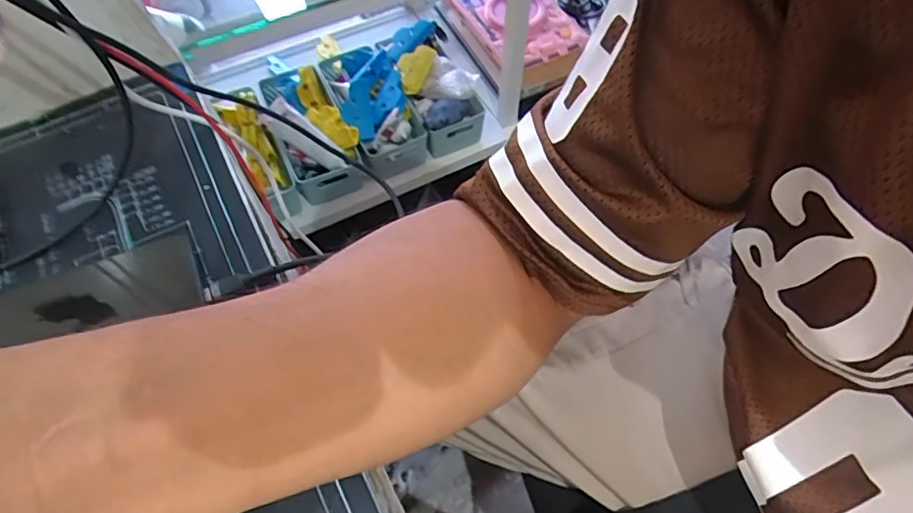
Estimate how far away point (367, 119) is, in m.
0.868
